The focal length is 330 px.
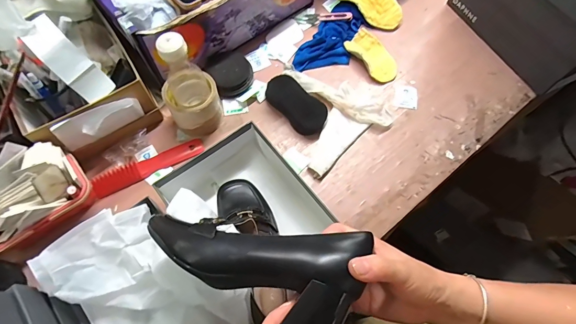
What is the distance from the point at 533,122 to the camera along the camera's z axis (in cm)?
86.2

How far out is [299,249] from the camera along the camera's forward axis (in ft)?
0.992

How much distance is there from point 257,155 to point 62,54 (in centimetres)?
33.2

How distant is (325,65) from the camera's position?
68.8 centimetres

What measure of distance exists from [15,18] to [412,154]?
634 mm

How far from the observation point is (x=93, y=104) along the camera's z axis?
52.4cm

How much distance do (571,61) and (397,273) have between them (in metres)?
0.546

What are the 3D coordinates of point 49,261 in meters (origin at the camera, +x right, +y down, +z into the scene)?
(-0.313, 0.131, 0.437)

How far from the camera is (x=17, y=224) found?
18.14 inches

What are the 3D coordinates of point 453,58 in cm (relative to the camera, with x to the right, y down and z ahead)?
(34.1, -21.2, 68.5)

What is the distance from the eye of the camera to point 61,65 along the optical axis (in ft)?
1.649

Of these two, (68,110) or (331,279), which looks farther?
(68,110)

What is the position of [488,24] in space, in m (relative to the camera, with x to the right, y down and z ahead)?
(0.411, -0.281, 0.682)

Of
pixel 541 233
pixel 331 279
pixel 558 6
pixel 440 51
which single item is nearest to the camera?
pixel 331 279

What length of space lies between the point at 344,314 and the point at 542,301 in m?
0.189

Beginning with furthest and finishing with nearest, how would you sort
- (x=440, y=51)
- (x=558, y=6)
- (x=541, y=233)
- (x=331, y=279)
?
(x=541, y=233)
(x=440, y=51)
(x=558, y=6)
(x=331, y=279)

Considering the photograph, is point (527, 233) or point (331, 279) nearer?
point (331, 279)

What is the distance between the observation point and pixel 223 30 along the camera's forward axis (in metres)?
0.626

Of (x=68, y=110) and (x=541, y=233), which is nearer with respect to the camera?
(x=68, y=110)

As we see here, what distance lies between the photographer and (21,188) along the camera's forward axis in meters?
0.467

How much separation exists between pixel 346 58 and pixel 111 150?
19.04 inches

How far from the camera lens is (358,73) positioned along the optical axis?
2.228ft

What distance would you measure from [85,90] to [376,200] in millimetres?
502
